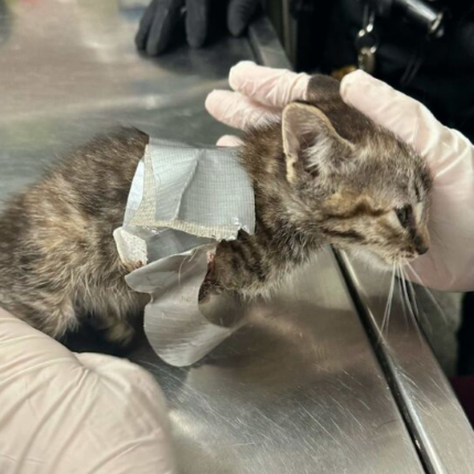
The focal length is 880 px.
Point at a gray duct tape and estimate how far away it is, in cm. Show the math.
Pixel: (184, 243)
Endpoints: (178, 364), (187, 146)
Span in the image = √((187 - 178)² + (364 - 146)²) = 218 px
Physical span ≈ 9.5 cm
Distance = focal length · physical span / span in the image = 880 · 9.5 / 218 = 38.3 cm
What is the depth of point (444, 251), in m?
0.429
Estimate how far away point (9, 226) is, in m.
0.413
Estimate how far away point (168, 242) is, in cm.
37.8
